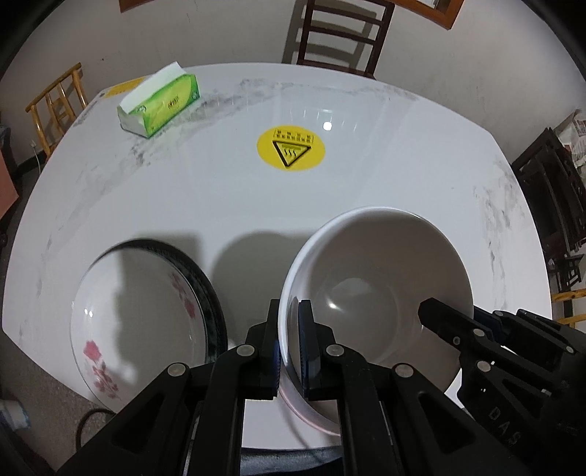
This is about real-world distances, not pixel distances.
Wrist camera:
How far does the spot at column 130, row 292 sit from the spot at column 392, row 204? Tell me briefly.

34.5 cm

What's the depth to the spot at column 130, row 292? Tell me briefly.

Roughly 19.7 cm.

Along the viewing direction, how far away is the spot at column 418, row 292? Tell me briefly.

Maybe 14.2 cm.

